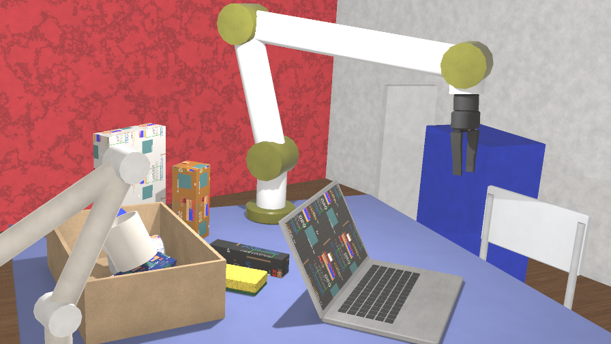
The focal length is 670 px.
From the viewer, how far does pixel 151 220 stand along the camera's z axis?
156.9 cm

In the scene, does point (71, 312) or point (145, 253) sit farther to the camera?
point (145, 253)

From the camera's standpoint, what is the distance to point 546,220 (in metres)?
2.44

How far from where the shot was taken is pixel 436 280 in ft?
4.91

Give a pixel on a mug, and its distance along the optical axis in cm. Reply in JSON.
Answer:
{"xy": [129, 243], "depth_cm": 129.1}

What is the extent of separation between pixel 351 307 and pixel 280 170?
54.0cm

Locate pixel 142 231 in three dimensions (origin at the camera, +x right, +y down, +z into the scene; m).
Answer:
(-0.318, 0.116, 1.316)

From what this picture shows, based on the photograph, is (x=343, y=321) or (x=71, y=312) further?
(x=343, y=321)

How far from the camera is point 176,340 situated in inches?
47.33

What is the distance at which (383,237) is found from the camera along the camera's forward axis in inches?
70.00

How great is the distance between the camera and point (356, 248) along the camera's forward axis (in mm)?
1546

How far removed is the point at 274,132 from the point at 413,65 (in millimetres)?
413

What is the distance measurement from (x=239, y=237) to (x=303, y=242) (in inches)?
16.51

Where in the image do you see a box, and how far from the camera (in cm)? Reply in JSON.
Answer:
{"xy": [253, 257], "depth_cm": 150.3}

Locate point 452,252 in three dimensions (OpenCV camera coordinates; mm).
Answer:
(371, 204, 1696)

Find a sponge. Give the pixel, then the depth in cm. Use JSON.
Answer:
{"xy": [245, 280], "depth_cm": 139.8}

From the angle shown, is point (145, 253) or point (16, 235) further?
point (145, 253)

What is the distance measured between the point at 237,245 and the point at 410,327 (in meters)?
0.46

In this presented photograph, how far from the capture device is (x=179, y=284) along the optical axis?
122.7 cm

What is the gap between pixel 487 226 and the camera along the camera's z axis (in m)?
2.63

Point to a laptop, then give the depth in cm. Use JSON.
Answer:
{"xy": [362, 278], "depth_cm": 147.9}
